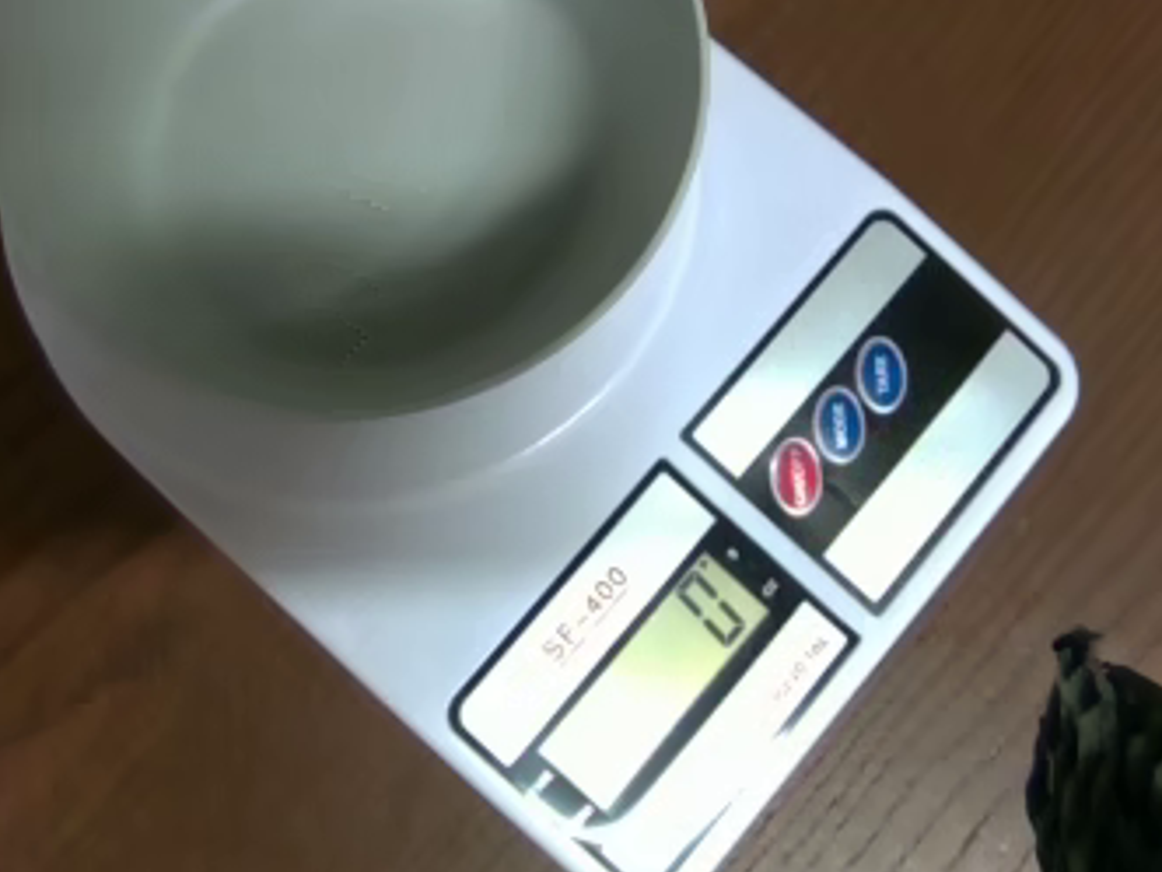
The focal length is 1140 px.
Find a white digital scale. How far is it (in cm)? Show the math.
Pixel: (614, 558)
Edges: (311, 636), (794, 110)
Size in pixels = √((794 − 311)² + (636 − 110)²) = 714 px
True size ≈ 15.1 cm
Distance = focal length × true size / size in pixels = 1140 × 15.1 / 714 = 24.1 cm
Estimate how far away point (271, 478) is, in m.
0.207
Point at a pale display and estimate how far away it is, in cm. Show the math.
Pixel: (705, 618)
Edges: (571, 782), (737, 580)
Size in pixels = √((737 − 571)² + (782 − 580)²) = 261 px
True size ≈ 5.2 cm
Distance = focal length × true size / size in pixels = 1140 × 5.2 / 261 = 22.7 cm
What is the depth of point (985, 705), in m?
0.245
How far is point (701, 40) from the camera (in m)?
0.185
